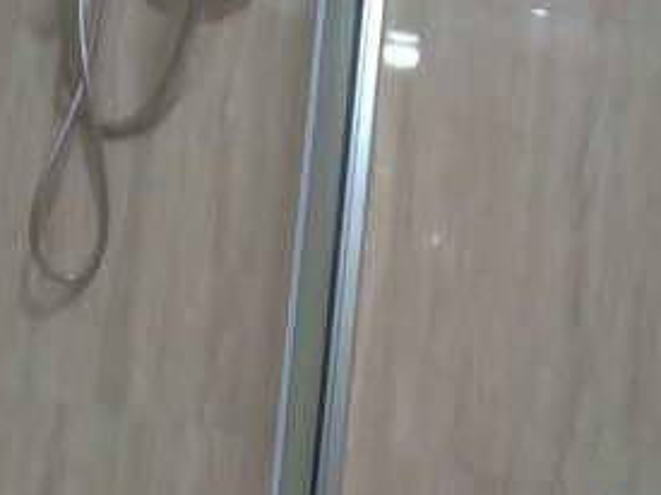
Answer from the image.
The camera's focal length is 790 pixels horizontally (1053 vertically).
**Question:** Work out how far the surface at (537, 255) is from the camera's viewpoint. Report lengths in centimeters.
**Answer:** around 134.9 cm

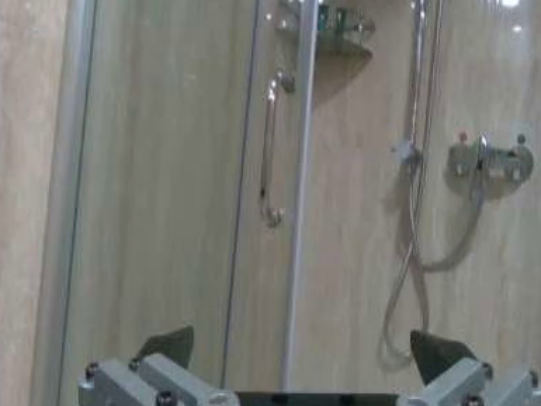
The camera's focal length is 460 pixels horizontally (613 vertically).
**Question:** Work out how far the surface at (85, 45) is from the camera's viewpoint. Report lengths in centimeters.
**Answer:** around 83.0 cm

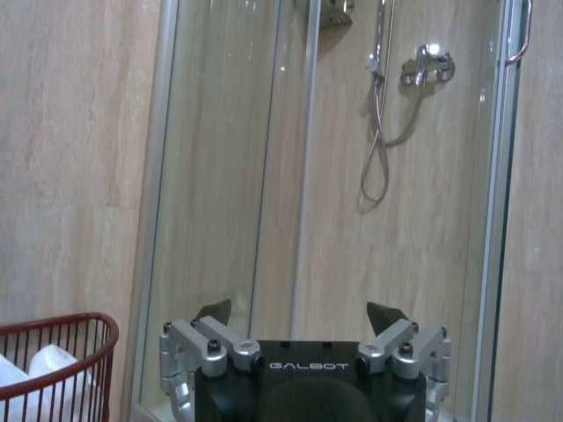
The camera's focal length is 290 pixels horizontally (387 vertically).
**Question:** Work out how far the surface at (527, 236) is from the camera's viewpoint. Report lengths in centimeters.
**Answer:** around 104.6 cm

